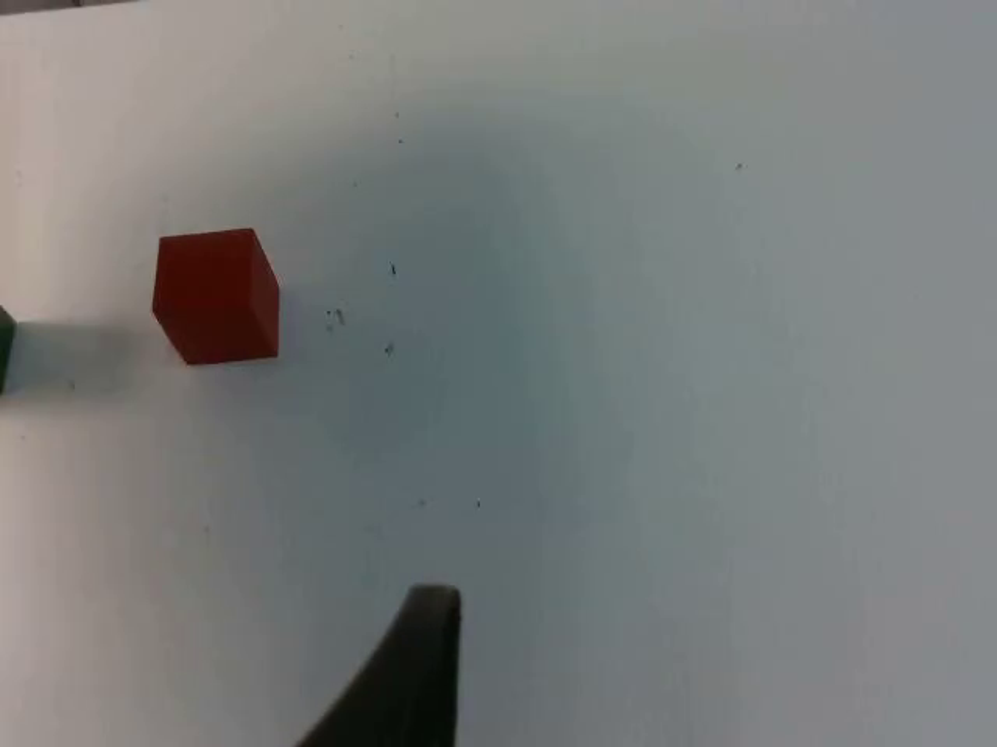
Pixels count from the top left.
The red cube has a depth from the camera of 47.6cm.
